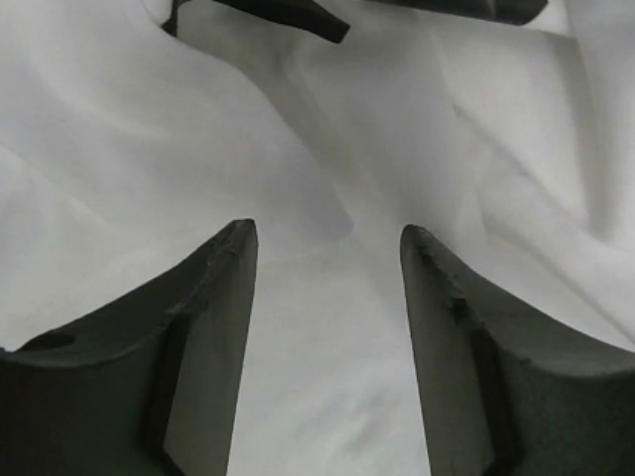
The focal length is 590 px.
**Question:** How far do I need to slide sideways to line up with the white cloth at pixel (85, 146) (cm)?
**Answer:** Estimate: 7.3 cm to the left.

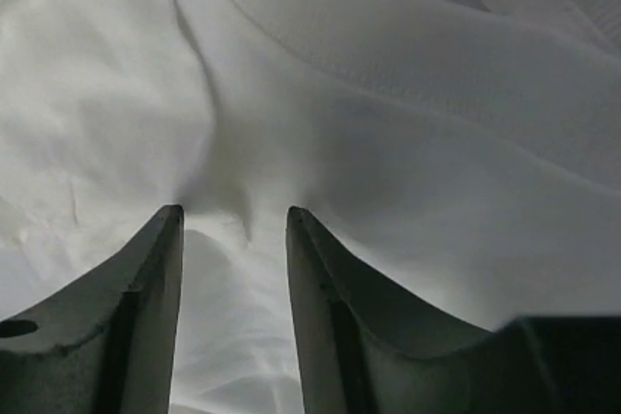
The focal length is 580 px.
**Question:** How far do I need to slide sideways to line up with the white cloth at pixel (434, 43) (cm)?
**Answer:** Estimate: 3.7 cm to the right.

